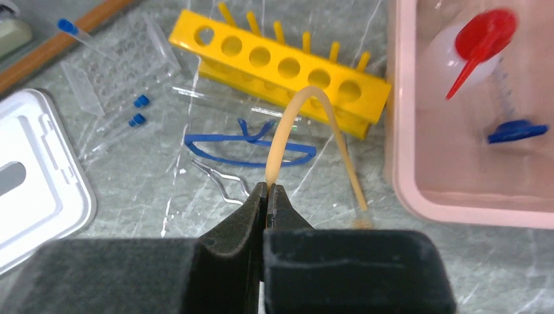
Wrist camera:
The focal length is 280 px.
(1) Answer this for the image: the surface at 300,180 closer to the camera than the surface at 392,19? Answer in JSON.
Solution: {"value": false}
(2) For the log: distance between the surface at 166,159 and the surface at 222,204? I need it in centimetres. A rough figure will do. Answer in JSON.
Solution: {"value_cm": 10}
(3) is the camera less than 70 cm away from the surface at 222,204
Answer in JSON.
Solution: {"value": true}
